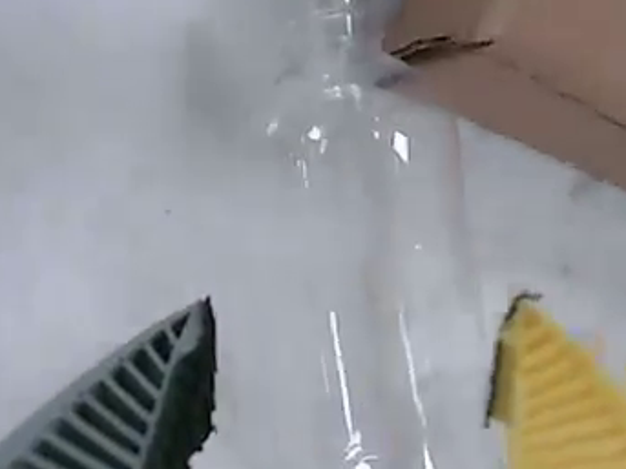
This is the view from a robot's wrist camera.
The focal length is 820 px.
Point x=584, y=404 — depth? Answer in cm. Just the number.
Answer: 10.7
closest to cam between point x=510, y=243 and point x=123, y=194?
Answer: point x=123, y=194
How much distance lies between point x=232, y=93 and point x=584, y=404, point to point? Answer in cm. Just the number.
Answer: 10.3
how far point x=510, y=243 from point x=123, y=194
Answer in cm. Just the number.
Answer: 9.2
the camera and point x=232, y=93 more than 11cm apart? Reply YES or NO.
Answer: YES.
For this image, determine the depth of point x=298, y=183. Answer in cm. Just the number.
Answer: 18.4
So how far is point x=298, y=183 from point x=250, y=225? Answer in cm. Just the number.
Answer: 1.4
